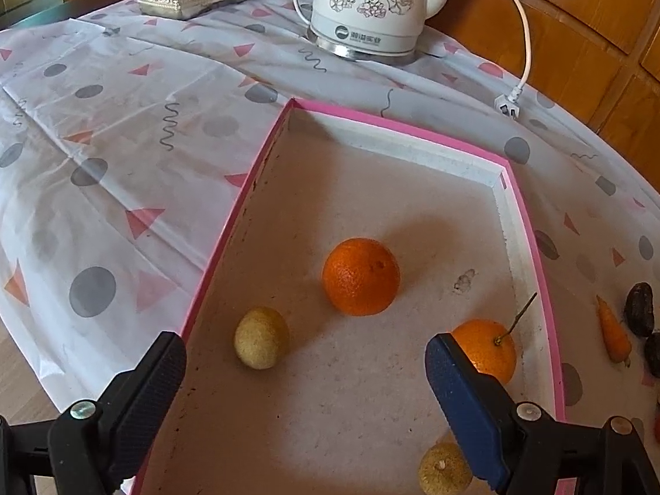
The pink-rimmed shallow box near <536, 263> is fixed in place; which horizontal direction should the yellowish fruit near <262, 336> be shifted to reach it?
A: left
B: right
B
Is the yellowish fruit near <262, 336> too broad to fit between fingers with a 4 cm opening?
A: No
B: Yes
A
